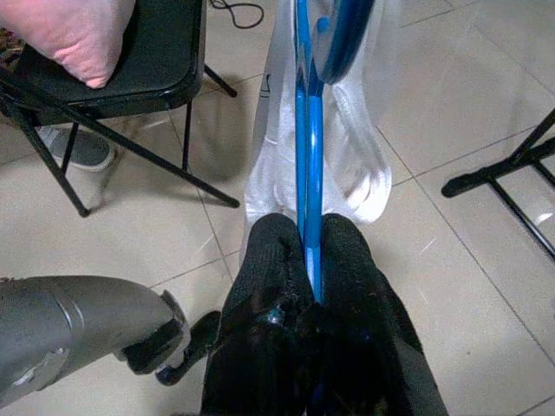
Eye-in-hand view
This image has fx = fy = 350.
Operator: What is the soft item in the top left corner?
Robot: A pink pillow
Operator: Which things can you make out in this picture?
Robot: I can see a black chair, a pink pillow, a grey shoe, a white plastic bag, a shiny blue object, a dark cable, black metal legs at the right, a grey tube-like part and the black gripper on a tiled floor.
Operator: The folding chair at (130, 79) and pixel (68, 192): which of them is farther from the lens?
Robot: pixel (68, 192)
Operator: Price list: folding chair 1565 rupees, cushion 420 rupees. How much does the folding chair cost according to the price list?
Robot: The folding chair costs 1565 rupees.
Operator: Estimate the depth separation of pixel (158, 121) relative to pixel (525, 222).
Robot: 273 mm
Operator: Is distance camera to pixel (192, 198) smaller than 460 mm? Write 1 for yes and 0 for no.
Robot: 0
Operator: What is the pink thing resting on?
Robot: The pink pillow is resting on the seat of a black chair.
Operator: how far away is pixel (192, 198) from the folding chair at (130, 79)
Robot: 398 mm
